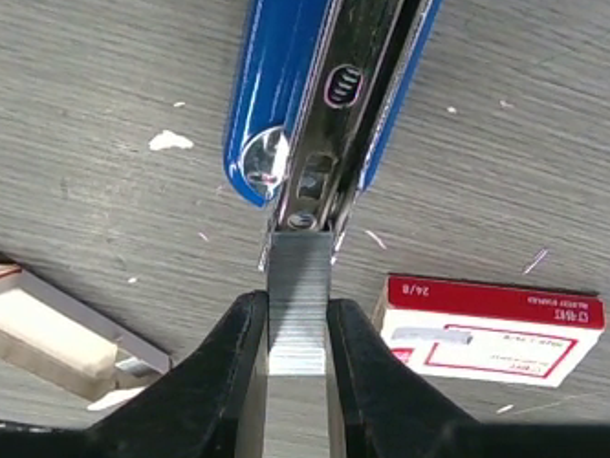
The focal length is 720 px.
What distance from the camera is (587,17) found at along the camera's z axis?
0.477 feet

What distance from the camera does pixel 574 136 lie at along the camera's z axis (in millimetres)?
172

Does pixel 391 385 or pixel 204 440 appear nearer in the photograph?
pixel 204 440

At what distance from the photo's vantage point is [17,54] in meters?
0.156

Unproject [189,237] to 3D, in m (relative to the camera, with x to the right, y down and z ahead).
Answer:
(-0.033, 0.002, 0.205)

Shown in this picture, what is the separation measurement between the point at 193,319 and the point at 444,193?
0.322 ft

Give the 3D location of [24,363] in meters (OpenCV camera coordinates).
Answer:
(-0.099, 0.048, 0.254)

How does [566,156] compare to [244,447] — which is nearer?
[244,447]

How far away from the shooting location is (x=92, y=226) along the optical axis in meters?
0.202

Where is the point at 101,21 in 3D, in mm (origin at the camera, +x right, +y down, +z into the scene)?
(-42, -43, 149)

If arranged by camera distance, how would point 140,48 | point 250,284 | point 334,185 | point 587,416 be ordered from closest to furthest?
point 334,185, point 140,48, point 250,284, point 587,416

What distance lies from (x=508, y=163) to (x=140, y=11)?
0.312ft

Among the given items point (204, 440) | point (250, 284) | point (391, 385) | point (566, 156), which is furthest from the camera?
point (250, 284)

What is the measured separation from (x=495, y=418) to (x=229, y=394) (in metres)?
0.232

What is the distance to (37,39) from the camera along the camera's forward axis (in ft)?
0.501

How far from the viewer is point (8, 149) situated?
17.9cm

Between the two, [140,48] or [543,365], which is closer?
[140,48]

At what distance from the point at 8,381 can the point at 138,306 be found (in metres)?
0.083

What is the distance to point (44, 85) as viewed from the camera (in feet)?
0.533

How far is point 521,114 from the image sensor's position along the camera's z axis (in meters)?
0.167

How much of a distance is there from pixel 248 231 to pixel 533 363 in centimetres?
10.6

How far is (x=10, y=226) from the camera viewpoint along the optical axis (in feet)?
0.667

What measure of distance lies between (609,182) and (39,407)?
236 mm
